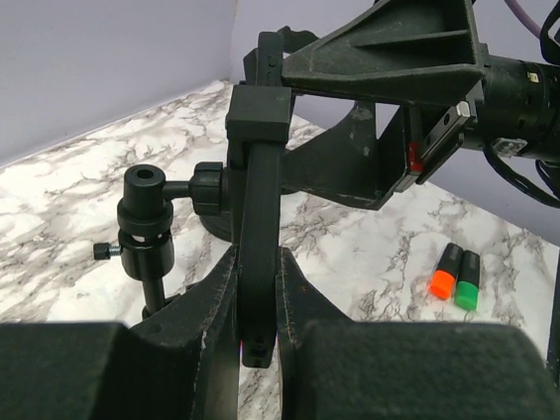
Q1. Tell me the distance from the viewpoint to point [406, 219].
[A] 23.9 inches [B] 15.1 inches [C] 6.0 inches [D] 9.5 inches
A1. [A] 23.9 inches

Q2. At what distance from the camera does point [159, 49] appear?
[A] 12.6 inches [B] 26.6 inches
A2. [B] 26.6 inches

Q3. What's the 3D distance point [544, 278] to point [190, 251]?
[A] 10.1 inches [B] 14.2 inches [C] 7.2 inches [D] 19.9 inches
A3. [D] 19.9 inches

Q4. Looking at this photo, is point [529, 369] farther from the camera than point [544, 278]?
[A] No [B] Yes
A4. [A] No

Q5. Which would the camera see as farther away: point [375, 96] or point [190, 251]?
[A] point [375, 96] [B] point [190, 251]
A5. [B] point [190, 251]

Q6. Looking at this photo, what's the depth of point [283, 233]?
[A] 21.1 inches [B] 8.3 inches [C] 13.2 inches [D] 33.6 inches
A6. [A] 21.1 inches

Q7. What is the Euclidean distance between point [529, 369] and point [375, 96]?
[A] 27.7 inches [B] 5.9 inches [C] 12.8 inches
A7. [B] 5.9 inches

